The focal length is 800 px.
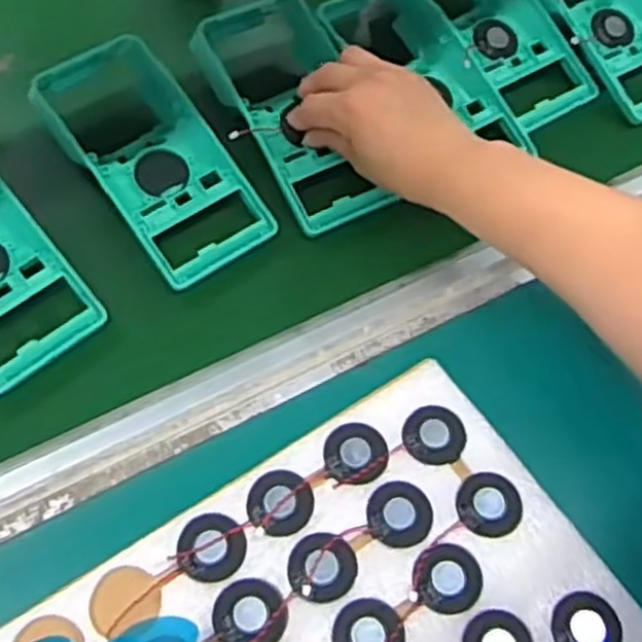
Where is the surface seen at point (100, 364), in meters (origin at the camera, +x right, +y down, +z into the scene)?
(-0.133, 0.026, 0.485)

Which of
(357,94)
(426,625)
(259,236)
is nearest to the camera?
(426,625)

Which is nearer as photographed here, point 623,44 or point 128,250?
point 128,250

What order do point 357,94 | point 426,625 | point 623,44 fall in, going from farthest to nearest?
point 623,44 > point 357,94 > point 426,625

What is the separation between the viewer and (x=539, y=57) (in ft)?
1.936

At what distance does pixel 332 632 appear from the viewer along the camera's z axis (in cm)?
38.7

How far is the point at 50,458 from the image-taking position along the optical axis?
0.442m

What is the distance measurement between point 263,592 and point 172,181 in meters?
0.269

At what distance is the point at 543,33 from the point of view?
59.7 centimetres

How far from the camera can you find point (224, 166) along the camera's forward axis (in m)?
0.526

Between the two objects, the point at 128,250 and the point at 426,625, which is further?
the point at 128,250

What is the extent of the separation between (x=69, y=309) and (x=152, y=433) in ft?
0.316

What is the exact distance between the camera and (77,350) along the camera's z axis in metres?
0.478

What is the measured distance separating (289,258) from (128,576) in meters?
0.221

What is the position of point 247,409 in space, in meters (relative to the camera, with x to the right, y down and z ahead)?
(-0.042, 0.051, 0.458)

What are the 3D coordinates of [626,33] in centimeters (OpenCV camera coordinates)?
(23.4, -22.1, 60.5)

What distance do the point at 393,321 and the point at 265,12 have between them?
0.268m

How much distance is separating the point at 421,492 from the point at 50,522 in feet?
0.644

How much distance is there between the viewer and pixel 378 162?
1.535 ft

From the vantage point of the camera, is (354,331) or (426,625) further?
(354,331)

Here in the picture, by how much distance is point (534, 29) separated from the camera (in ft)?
1.973

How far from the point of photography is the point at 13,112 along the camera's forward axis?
1.890 feet

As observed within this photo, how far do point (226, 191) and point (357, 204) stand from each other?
0.086 m
